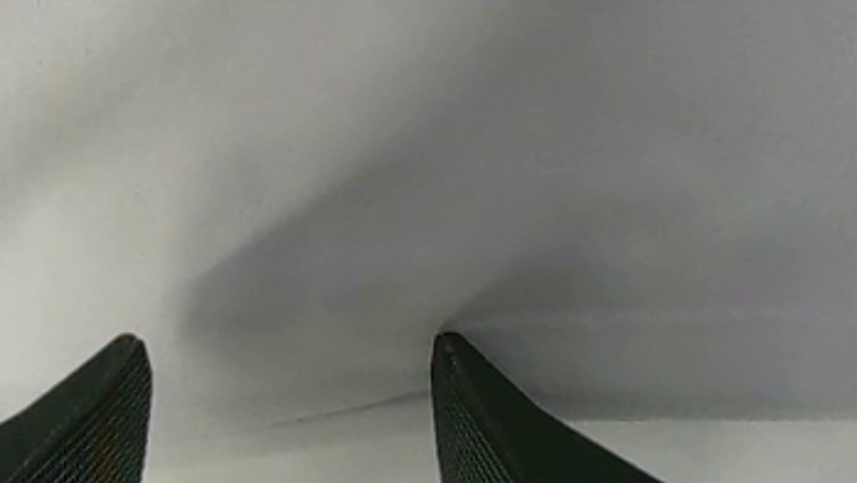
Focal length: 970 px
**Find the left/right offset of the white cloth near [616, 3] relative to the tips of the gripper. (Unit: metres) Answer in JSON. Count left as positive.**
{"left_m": -0.043}

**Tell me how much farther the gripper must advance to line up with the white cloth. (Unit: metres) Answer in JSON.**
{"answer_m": 0.019}

